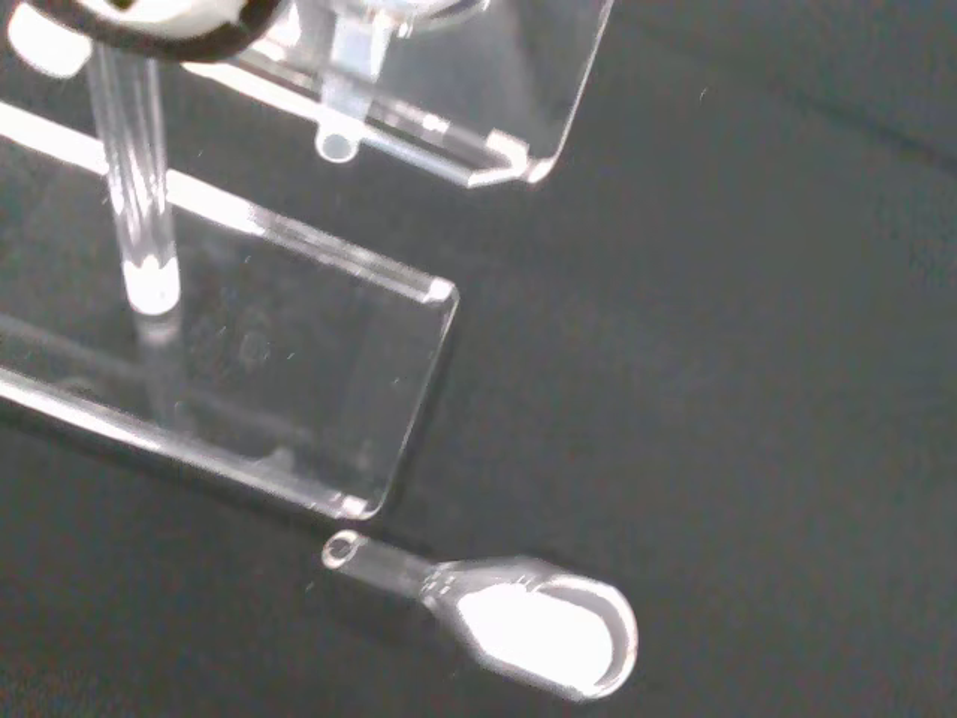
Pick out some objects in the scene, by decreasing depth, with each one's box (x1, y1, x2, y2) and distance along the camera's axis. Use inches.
clear acrylic stand: [0, 46, 458, 519]; 12.6 in
clear glass tube: [321, 530, 638, 702]; 12.0 in
clear glass tube: [87, 43, 179, 316]; 9.0 in

